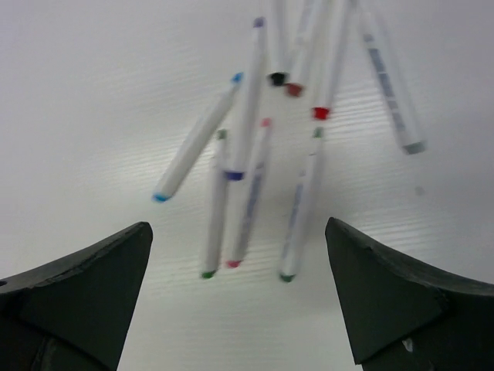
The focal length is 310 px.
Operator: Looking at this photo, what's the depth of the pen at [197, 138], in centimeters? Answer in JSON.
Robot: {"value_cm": 22.2}
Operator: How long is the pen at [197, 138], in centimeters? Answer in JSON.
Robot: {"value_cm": 11.5}
